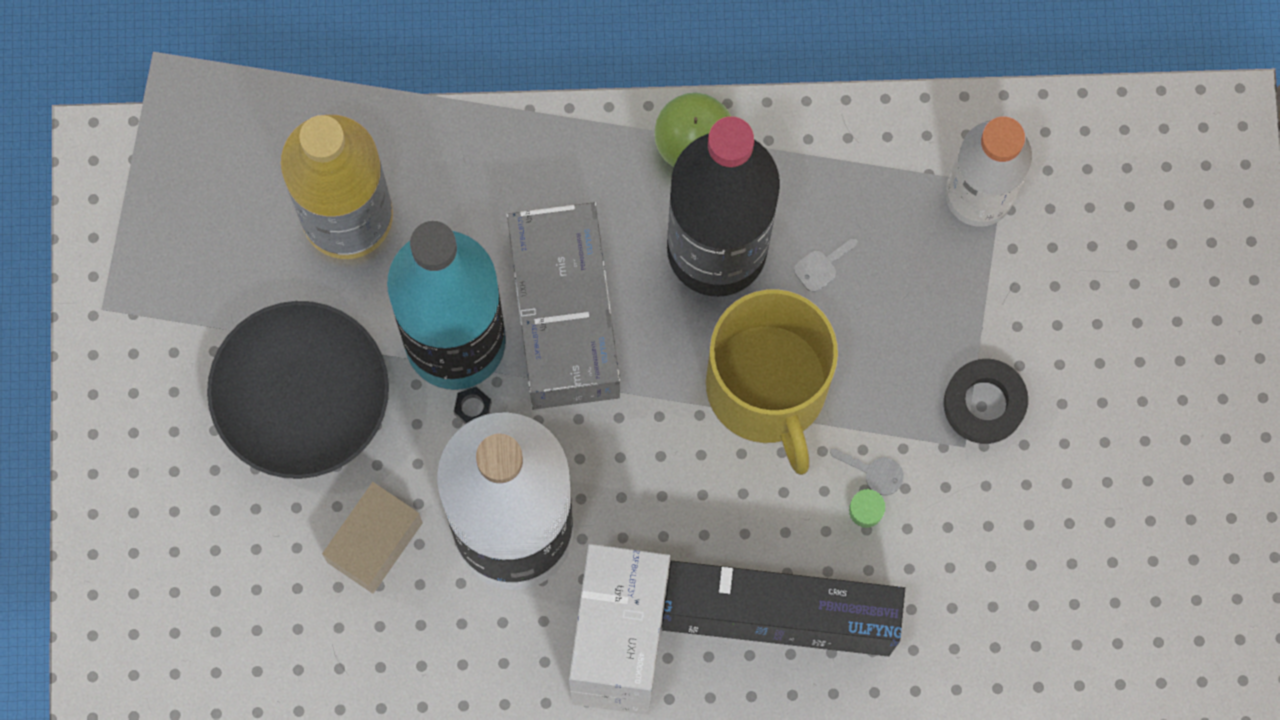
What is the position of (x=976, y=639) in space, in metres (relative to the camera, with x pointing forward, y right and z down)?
(2.359, 0.247, 0.205)

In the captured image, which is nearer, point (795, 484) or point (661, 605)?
point (661, 605)

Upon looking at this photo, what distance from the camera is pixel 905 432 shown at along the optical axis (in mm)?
2389

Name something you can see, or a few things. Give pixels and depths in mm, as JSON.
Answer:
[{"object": "mug", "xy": [772, 369], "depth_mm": 2394}]

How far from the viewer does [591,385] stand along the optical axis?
2330mm

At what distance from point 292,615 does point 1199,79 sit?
0.795m

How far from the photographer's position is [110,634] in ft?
7.725

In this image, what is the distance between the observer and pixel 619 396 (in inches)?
93.86

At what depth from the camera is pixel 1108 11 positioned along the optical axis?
3293 millimetres

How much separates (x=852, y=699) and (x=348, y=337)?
0.457 metres

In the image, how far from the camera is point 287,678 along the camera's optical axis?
7.706ft

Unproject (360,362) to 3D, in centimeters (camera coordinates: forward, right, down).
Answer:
(238.4, -20.7, 0.2)

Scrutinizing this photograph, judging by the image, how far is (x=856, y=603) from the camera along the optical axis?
226.7 cm

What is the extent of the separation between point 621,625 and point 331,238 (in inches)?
15.00

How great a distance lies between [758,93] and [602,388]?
0.270 m

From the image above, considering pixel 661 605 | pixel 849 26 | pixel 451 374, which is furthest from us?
pixel 849 26

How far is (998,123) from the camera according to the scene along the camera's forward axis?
2277 mm

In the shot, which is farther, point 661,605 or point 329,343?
point 329,343
